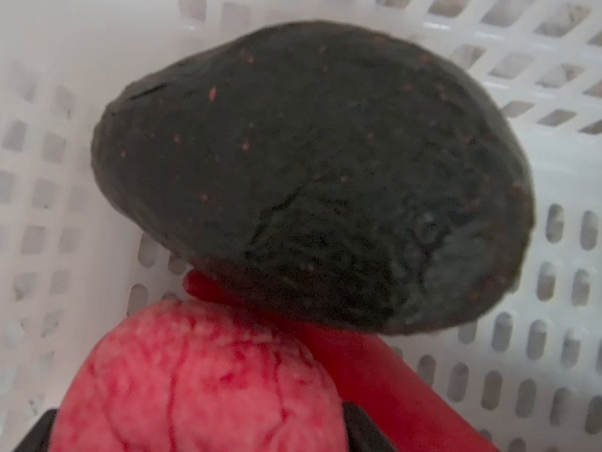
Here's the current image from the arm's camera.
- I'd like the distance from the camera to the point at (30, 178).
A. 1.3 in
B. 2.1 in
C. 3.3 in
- C.
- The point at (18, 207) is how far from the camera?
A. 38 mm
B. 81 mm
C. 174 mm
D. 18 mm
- B.
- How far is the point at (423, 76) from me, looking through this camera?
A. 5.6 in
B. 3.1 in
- B.
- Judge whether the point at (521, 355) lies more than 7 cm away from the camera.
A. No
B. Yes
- B.
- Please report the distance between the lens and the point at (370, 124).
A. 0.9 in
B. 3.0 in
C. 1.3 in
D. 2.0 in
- B.
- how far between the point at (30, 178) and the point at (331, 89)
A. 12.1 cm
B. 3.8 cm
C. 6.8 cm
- C.
